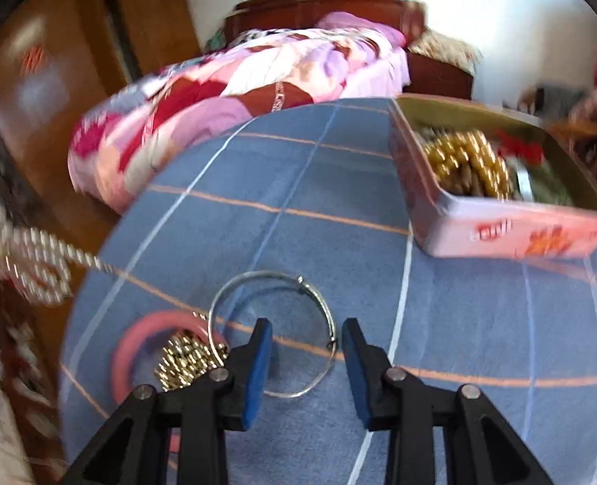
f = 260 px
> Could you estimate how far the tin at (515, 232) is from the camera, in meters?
0.112 m
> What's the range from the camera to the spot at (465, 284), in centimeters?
12.5 cm
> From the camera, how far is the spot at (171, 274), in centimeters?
15.3 cm
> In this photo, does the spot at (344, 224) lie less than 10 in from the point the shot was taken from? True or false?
true
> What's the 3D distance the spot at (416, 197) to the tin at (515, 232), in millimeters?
69 mm
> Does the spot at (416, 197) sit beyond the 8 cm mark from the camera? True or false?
true
